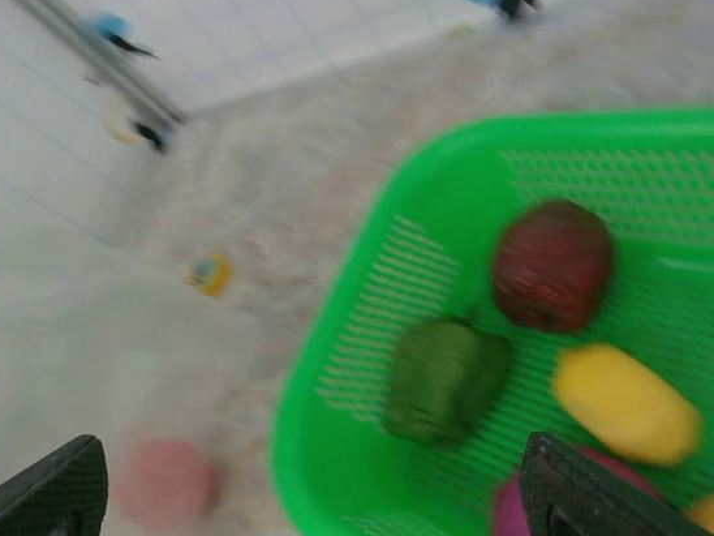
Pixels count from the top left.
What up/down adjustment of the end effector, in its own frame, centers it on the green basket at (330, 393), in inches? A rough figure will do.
The gripper should go 5 in down.
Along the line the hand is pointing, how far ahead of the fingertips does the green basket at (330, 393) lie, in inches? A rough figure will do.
7 in forward.
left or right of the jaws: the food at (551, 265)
Right for the food at (551, 265).
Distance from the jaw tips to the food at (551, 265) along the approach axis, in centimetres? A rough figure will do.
18 cm ahead.
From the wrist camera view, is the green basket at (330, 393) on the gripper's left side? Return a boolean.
False
